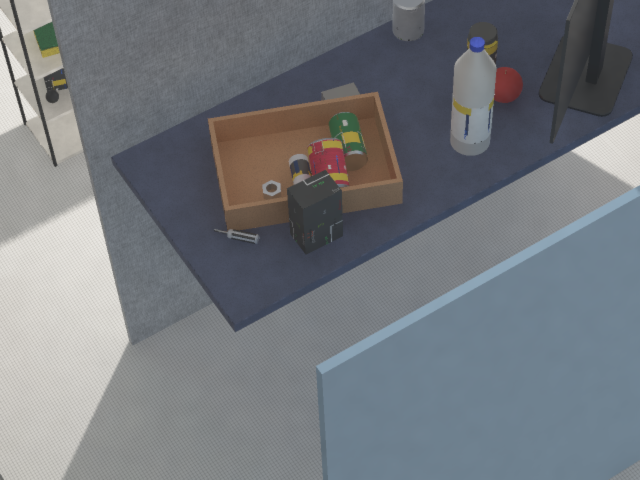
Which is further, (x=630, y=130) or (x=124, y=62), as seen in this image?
(x=630, y=130)

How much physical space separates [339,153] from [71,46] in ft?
2.041

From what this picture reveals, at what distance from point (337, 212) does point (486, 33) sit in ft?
1.824

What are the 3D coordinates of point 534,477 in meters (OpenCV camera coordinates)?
(0.507, 0.561, 3.629)

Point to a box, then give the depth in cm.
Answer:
(315, 211), 313.1 cm

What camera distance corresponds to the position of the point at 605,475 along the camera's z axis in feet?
12.812

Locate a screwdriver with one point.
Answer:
[240, 235]

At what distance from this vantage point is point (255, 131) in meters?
3.409

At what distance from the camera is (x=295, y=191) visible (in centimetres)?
312.8

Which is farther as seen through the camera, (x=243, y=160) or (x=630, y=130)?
(x=630, y=130)

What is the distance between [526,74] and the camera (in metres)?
3.512

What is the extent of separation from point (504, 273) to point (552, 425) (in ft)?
2.522

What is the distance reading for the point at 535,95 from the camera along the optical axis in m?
3.473

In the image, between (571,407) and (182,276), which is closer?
(571,407)

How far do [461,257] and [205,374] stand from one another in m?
0.807

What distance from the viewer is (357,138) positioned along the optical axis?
131.09 inches

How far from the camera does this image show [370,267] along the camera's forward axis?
14.316 feet

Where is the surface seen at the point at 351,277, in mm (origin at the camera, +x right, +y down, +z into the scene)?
(89, 106, 4345)

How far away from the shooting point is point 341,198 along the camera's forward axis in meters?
3.148
